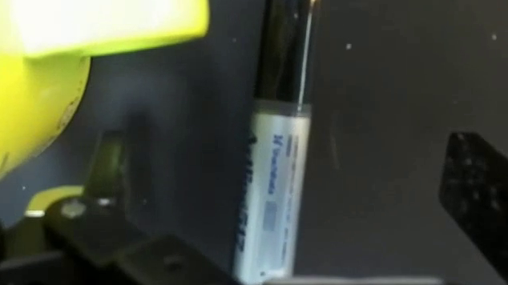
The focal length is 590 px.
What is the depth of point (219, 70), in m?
0.190
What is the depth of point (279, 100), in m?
0.174
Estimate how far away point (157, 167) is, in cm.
19.2
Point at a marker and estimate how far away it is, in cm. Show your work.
Position in the image: (281, 118)
Opposite edges: (250, 132), (307, 139)
Size in the image = sqrt((307 - 250)^2 + (139 - 132)^2) = 57 px
Actual size: about 1.7 cm
Distance from the camera = focal length * actual size / size in the image = 590 * 1.7 / 57 = 17.6 cm
